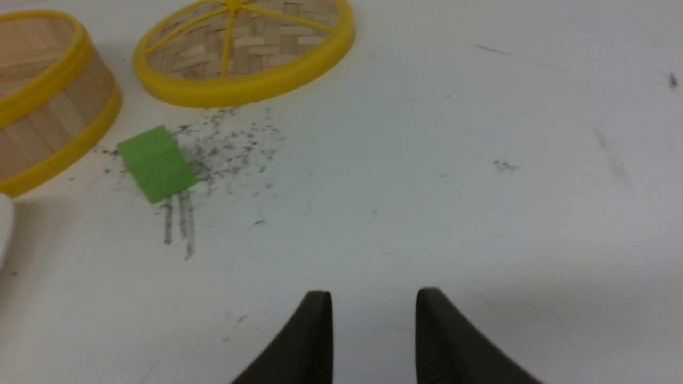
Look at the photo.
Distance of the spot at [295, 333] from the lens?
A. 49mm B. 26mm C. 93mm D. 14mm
C
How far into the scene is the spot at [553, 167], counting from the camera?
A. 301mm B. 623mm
A
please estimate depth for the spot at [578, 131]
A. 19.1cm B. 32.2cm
B
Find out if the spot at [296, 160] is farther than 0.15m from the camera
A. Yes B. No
A
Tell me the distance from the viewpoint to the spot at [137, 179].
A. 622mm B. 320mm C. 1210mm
B
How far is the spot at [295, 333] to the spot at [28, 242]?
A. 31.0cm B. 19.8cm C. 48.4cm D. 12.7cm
A
